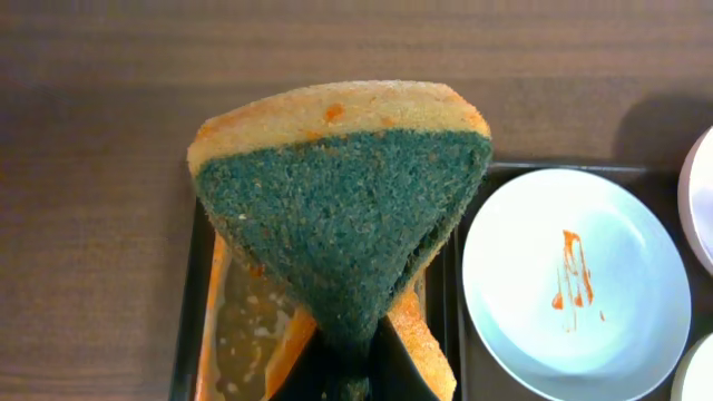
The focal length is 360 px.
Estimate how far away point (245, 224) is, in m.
0.07
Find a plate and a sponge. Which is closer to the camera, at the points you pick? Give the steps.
Plate: pixel (577, 293), depth ≈ 30.4 cm
Sponge: pixel (338, 168), depth ≈ 6.6 cm
Comparison: 6.6 < 30.4
Closer: sponge
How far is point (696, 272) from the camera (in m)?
0.32
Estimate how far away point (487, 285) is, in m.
0.30
